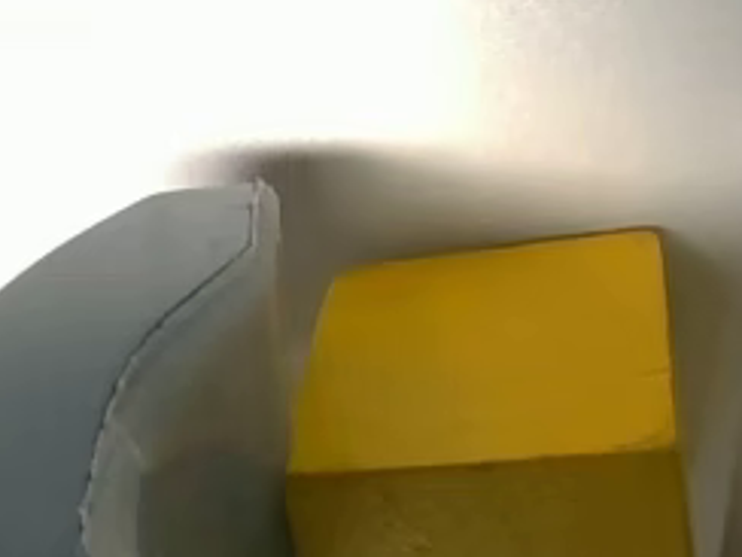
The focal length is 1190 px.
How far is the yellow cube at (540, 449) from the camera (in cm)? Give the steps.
True span ≈ 3.7 cm
Endpoints: (291, 473), (676, 436)
Span in pixels = √((676 − 291)² + (473 − 436)²) = 387 px
Distance from the camera = focal length × true span / span in pixels = 1190 × 3.7 / 387 = 11.4 cm
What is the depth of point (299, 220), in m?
0.15
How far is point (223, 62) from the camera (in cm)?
14.5
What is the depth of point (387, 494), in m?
0.12
